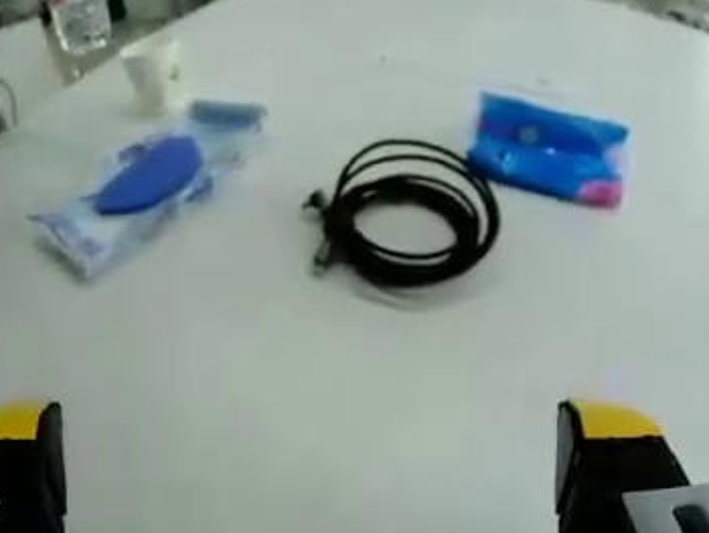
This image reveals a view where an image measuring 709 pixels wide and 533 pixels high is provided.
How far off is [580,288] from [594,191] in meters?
0.091

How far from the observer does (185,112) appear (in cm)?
42.1

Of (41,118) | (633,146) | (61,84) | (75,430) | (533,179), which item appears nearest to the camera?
(75,430)

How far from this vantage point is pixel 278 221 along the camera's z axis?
0.295 m

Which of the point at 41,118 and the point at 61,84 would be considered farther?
the point at 61,84

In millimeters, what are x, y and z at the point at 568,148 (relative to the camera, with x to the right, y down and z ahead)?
(174, -89, 305)

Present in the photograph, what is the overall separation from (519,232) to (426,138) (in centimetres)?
12.7

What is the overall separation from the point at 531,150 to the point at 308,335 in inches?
8.63

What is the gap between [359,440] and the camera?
19.2 centimetres

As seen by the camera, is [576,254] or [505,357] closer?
[505,357]

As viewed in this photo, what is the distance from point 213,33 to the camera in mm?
623

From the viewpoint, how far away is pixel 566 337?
21.9 centimetres

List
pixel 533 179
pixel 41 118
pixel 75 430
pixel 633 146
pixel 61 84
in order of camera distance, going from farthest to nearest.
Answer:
pixel 61 84 > pixel 41 118 > pixel 633 146 > pixel 533 179 > pixel 75 430

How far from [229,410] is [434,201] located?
19.0 cm

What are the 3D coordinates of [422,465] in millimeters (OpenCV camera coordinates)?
(33, 92, 182)

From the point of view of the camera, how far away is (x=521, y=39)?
51.7 cm

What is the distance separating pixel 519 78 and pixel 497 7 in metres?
0.324

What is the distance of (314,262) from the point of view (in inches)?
10.38

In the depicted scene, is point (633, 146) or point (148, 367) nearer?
point (148, 367)

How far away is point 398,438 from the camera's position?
19.2 cm

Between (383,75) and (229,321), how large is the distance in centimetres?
33.6

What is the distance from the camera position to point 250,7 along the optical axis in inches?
28.63

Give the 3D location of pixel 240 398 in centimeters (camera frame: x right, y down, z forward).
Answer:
(-5.7, 6.9, 20.8)
